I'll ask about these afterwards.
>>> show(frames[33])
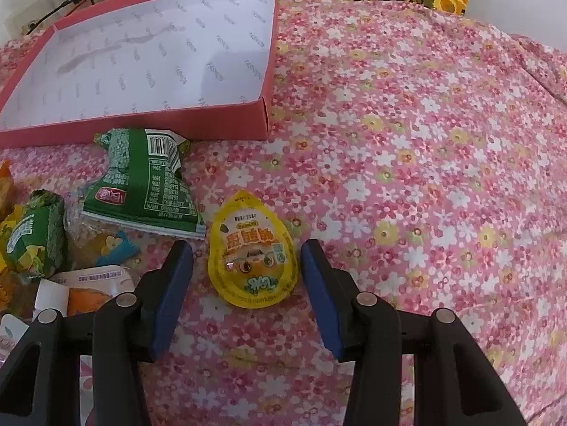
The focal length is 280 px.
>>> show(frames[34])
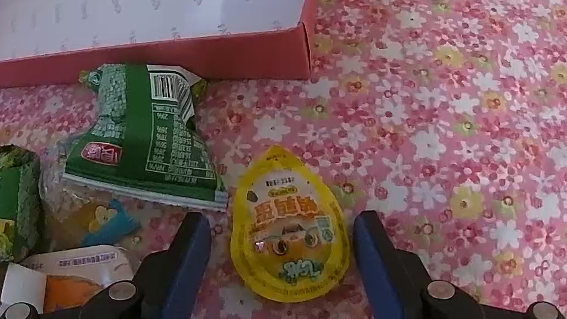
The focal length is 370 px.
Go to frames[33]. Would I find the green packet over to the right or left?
Left
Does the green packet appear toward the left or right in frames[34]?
Left
